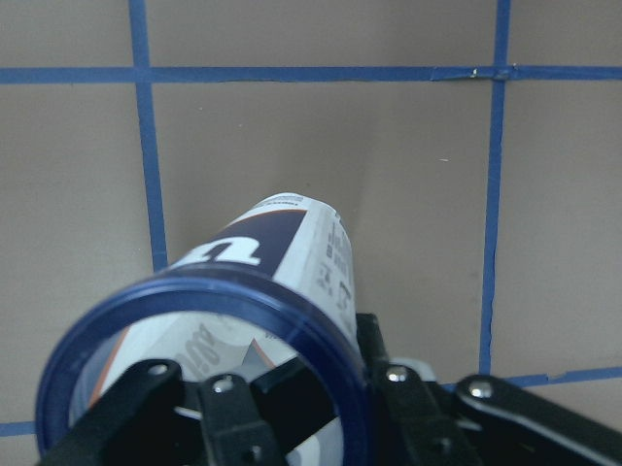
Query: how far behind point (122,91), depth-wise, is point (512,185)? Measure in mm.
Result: 50 mm
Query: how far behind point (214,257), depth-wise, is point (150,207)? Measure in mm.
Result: 190 mm
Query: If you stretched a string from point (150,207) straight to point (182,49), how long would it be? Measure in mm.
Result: 112 mm
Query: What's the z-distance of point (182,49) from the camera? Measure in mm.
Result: 309 mm
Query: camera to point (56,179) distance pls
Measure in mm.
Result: 313 mm
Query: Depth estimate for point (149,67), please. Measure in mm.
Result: 308 mm
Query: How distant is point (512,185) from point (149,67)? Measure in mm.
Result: 283 mm
